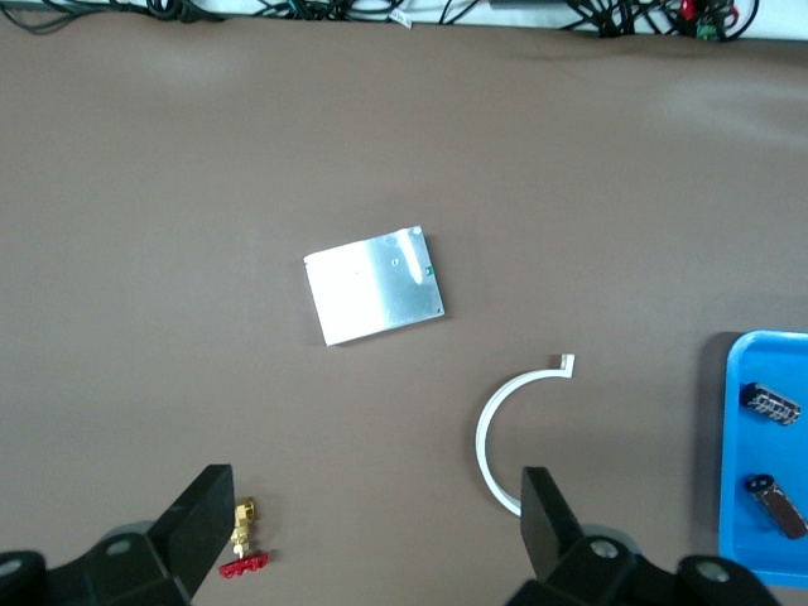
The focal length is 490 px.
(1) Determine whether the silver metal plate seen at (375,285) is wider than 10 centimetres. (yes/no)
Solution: Yes.
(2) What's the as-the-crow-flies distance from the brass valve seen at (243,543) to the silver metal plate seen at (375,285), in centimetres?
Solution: Taking depth into account, the brass valve seen at (243,543) and the silver metal plate seen at (375,285) are 31.7 centimetres apart.
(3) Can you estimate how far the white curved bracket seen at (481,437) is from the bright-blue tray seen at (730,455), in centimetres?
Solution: From the bright-blue tray seen at (730,455) to the white curved bracket seen at (481,437) it is 25.9 centimetres.
